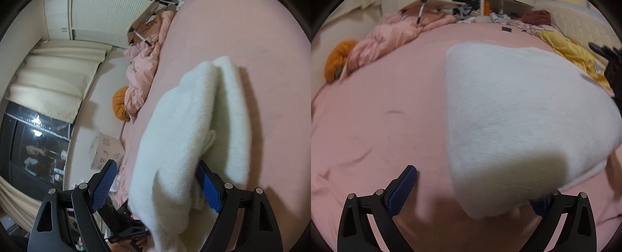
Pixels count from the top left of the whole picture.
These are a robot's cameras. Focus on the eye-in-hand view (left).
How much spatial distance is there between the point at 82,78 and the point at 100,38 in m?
0.622

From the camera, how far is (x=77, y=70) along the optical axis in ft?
3.598

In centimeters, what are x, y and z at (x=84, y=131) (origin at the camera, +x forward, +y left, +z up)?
(108.5, 73.0, -1.9)

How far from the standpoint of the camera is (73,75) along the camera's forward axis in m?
1.080

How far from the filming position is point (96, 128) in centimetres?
112.8

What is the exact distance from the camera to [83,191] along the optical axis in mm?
60

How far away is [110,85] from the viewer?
1163 millimetres

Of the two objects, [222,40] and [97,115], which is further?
[97,115]

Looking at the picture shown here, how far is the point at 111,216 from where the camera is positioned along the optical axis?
186 millimetres

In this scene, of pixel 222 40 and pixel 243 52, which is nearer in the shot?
pixel 243 52

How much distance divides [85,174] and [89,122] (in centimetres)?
55.2

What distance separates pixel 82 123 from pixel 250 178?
4.320ft

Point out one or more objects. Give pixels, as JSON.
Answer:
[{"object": "sheet", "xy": [262, 48]}]

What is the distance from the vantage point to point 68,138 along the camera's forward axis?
107.6 centimetres

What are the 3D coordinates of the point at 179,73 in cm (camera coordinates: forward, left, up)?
(26.9, -5.9, 14.0)

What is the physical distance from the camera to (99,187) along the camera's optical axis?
7.0 cm

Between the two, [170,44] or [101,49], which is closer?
[170,44]

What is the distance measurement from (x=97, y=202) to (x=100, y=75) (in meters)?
1.379
